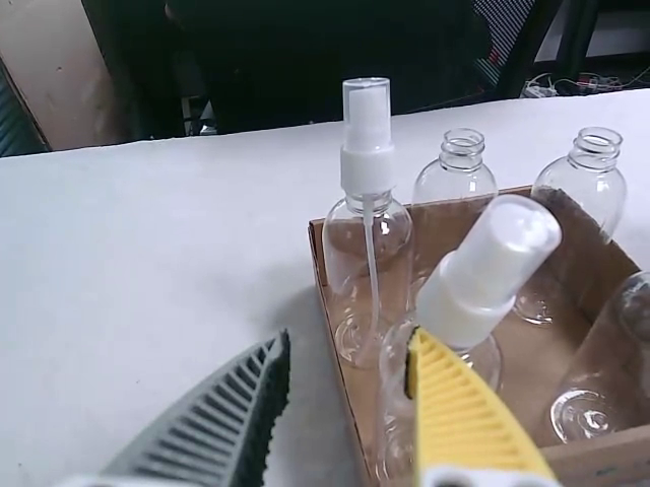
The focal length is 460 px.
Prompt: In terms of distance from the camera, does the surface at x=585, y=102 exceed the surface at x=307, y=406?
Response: yes

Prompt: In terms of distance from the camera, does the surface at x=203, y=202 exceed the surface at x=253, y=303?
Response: yes

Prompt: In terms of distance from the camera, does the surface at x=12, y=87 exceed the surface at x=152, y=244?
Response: yes

